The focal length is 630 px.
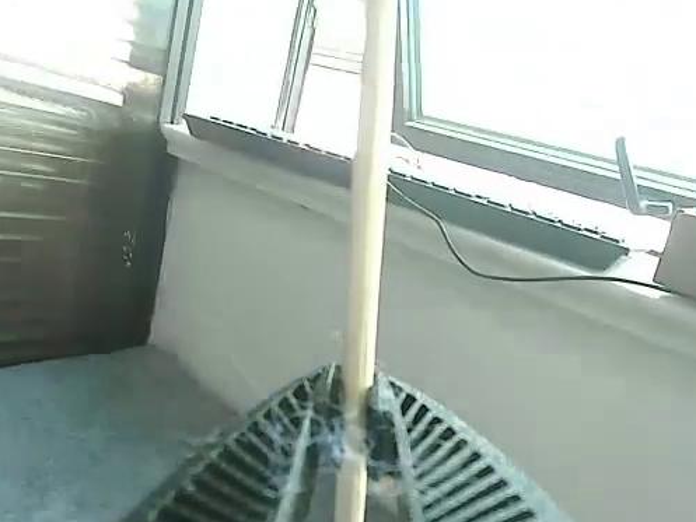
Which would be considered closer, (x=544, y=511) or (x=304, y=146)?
(x=544, y=511)

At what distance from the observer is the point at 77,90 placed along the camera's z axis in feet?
2.04

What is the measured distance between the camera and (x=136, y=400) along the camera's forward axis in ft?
2.27

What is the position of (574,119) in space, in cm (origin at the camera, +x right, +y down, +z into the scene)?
(29.4, -18.4, 80.2)

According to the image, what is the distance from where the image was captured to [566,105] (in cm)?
80.2

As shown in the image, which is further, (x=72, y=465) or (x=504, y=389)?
(x=72, y=465)

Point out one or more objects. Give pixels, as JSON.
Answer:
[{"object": "stick", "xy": [373, 181]}]

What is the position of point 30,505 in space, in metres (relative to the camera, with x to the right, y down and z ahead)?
(-0.244, 0.189, 0.507)

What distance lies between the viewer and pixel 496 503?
3.49 inches

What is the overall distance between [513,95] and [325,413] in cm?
80.4

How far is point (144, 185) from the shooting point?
705 mm

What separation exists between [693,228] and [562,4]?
1.593 ft

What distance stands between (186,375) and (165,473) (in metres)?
0.19

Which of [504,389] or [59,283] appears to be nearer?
[504,389]

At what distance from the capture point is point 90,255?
69.7 centimetres

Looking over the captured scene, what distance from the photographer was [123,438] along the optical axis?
2.035ft

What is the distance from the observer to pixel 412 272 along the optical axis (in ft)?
1.76

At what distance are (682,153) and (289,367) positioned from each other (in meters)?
0.52
